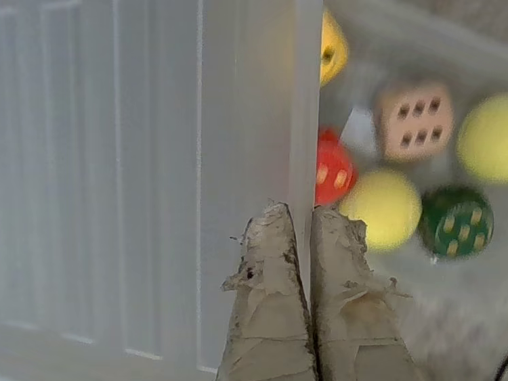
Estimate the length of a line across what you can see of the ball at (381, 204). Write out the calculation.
Real size ≈ 6.4 cm
Endpoints: (359, 177), (409, 238)
Size in the image = √((409 - 359)² + (238 - 177)²) = 79 px
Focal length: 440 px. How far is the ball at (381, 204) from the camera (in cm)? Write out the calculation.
Depth = focal length · real size / size in the image = 440 · 6.4 / 79 = 35.6 cm
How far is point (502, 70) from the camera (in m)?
0.352
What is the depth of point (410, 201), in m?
0.356
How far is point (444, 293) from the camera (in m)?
0.438
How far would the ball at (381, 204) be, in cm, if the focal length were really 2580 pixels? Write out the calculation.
Depth = focal length · real size / size in the image = 2580 · 6.4 / 79 = 209.0 cm
